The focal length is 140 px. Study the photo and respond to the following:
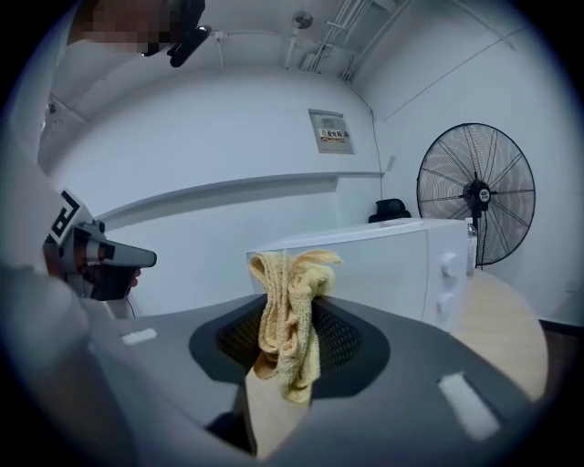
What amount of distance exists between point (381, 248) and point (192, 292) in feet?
4.79

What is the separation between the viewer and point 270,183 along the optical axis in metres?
1.22

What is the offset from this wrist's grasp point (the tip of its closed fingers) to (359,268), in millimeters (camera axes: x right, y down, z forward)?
(119, 15, 108)

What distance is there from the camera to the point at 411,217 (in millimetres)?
1207

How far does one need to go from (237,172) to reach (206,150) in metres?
0.35

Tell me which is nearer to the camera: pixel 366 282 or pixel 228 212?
pixel 366 282

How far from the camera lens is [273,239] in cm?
122.1

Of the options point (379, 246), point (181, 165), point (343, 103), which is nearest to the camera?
point (379, 246)

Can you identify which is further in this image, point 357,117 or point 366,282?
point 357,117

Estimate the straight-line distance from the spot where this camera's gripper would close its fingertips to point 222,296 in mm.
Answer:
1312

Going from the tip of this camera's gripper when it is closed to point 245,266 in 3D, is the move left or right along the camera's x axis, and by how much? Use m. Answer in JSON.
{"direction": "left", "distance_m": 0.413}

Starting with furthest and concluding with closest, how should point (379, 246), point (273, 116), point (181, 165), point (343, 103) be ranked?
point (343, 103) > point (273, 116) > point (181, 165) > point (379, 246)

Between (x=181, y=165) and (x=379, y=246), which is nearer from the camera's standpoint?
(x=379, y=246)

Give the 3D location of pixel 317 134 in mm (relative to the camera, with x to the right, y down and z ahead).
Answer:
(249, -950, 1232)

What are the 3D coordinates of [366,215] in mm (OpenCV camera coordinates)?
(774, -131, 1343)

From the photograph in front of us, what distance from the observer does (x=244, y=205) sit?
1.17 meters

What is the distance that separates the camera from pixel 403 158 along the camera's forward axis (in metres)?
1.16

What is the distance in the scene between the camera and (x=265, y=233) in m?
1.21

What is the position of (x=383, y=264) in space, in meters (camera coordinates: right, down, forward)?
(0.151, 0.060, 0.200)

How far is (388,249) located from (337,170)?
1.22m

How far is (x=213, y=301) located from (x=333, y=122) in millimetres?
2212

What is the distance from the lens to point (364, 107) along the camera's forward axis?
53.38 inches

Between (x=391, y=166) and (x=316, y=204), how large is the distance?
1.02 metres

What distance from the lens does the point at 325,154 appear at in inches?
47.41

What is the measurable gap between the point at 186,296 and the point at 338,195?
1.78 m

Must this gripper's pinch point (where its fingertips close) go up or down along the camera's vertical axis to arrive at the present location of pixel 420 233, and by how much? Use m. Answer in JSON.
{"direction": "up", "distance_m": 0.045}

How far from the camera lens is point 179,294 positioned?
99.9 cm
